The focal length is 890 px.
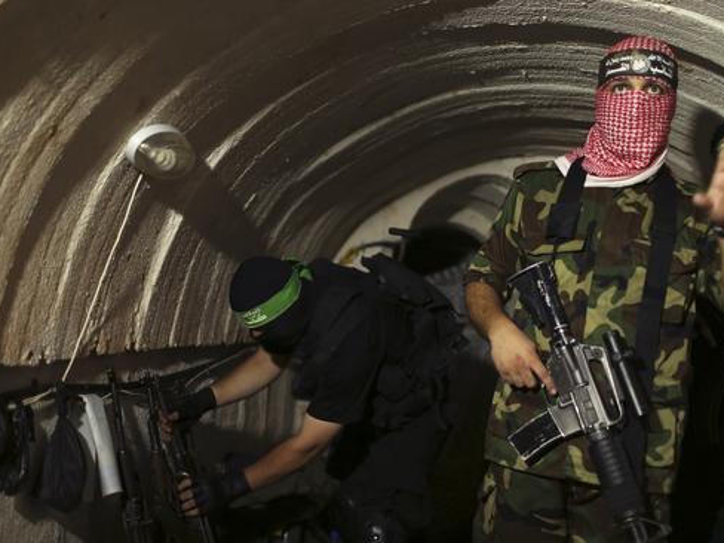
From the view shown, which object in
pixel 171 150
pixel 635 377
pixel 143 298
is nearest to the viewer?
pixel 635 377

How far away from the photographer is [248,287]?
3.55m

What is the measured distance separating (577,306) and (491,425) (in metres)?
0.52

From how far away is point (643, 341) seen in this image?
2762 mm

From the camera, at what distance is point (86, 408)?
340cm

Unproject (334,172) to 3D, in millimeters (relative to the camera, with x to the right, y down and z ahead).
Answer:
(-148, -536, 4846)

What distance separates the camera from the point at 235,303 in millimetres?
3559

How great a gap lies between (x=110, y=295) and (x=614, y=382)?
1957 mm

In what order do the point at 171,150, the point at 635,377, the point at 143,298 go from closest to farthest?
1. the point at 635,377
2. the point at 171,150
3. the point at 143,298

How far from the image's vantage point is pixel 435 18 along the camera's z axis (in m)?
3.50

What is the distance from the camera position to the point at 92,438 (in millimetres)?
3401

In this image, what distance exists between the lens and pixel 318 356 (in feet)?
11.7

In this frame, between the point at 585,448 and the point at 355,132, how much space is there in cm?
226

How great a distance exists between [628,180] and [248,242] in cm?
226

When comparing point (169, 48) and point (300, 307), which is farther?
point (300, 307)

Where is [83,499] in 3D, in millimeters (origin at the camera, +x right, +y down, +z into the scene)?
(-1010, 829, 3289)

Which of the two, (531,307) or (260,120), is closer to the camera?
(531,307)

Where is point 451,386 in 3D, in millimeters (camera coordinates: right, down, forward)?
(437, 560, 4312)

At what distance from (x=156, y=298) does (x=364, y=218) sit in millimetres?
2323

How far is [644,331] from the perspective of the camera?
9.05 feet

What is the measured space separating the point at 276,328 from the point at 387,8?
1.32 m

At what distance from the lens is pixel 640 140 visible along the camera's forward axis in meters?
2.79
